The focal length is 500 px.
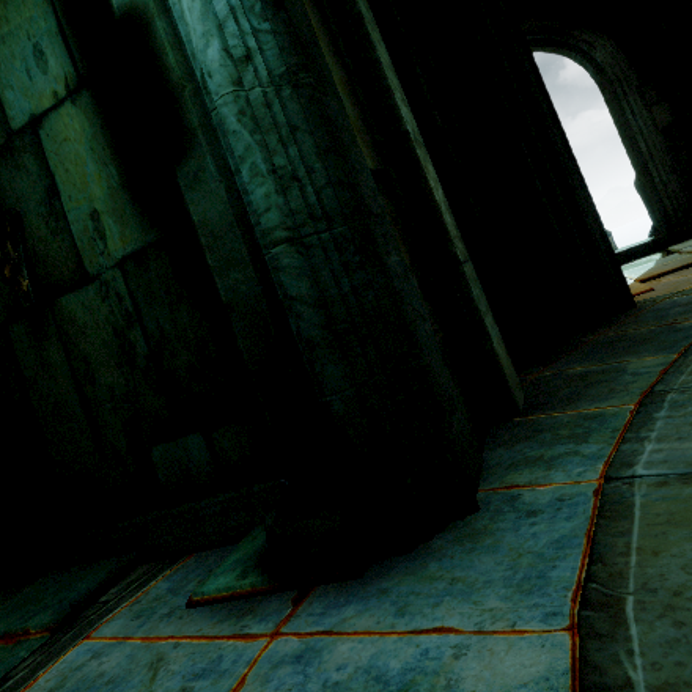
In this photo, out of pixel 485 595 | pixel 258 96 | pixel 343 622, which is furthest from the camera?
pixel 258 96

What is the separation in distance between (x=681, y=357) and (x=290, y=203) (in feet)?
7.55

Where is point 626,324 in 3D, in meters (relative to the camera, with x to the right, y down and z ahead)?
(2.22, -0.20, 3.99)

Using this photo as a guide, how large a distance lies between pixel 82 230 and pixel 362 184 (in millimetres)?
1869

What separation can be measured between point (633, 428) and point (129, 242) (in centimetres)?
273

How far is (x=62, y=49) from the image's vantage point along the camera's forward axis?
9.15ft

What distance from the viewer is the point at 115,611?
2438 millimetres

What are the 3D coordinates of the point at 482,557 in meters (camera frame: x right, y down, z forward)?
(0.43, 0.65, 1.69)

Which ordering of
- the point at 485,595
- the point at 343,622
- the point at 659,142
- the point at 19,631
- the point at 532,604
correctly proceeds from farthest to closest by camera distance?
the point at 659,142 → the point at 19,631 → the point at 343,622 → the point at 485,595 → the point at 532,604

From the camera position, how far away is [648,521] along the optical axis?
5.00 ft

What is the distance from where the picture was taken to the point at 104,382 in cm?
313

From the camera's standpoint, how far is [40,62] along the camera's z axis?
2.86 m

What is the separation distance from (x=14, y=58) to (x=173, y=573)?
123 inches

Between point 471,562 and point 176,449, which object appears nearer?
point 471,562

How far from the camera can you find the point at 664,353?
294 cm

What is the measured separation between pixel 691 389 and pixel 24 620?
3.31 meters

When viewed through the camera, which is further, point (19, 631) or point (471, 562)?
point (19, 631)

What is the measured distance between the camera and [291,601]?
1.89 m

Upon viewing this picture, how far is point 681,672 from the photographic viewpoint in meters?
1.05

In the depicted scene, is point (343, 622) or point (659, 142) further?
point (659, 142)

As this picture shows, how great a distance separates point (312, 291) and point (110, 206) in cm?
175

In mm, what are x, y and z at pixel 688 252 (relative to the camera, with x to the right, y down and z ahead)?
(4408, -1243, 6370)

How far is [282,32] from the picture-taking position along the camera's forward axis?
6.08 feet
